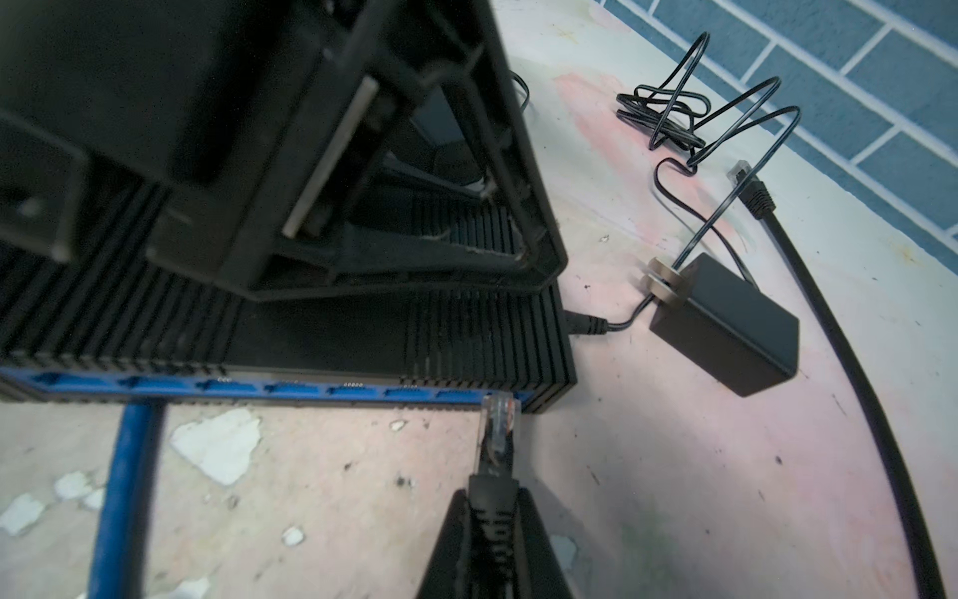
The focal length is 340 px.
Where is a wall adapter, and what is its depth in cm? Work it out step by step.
Pixel: (730, 329)
Opposite edges: (692, 360), (747, 283)
Size in pixels = sqrt((747 - 692)^2 + (360 - 283)^2) = 95 px
True size: about 3.9 cm
Distance = focal length * true size / size in pixels = 340 * 3.9 / 95 = 14.0 cm
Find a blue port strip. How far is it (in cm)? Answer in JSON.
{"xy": [115, 383], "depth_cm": 8.2}
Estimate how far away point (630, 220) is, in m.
0.19
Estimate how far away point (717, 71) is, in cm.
36.0
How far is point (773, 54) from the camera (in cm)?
32.5
